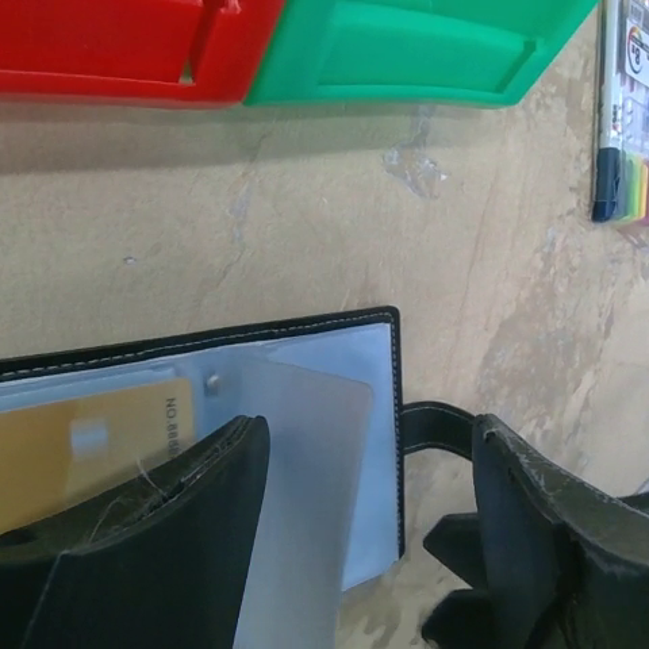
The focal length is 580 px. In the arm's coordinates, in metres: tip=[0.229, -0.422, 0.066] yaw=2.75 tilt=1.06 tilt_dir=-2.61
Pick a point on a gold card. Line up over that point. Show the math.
Gold card: pixel (49, 453)
Going straight down, the gripper lands at: (333, 420)
Error right in the picture ~ -0.059 m
Error up in the picture ~ -0.003 m
Picture right, in the arm's axes = (cos(yaw), sin(yaw)) = (cos(2.75), sin(2.75)) = (-0.924, 0.382)
Picture up, in the arm's axes = (-sin(yaw), cos(yaw)) = (-0.382, -0.924)
Move = error right * picture right + error up * picture up = -0.059 * (-0.924, 0.382) + (-0.003) * (-0.382, -0.924) = (0.056, -0.020) m
New position = tip + move = (0.229, -0.422) + (0.056, -0.020) = (0.285, -0.442) m
Length of the move = sqrt(0.056**2 + (-0.020)**2) = 0.059 m
Lined up already (within 0.02 m)? 0.059 >= 0.02, so no
